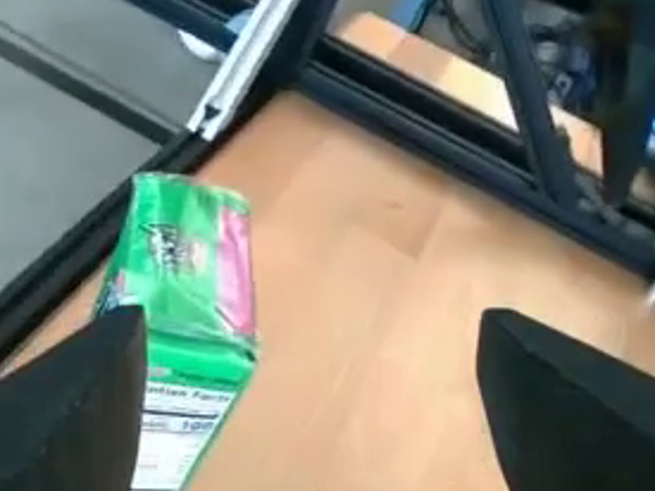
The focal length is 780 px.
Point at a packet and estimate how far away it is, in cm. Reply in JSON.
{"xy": [184, 346], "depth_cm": 22.6}
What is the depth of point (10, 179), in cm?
156.2
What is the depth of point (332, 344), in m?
0.410
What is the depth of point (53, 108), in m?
1.772
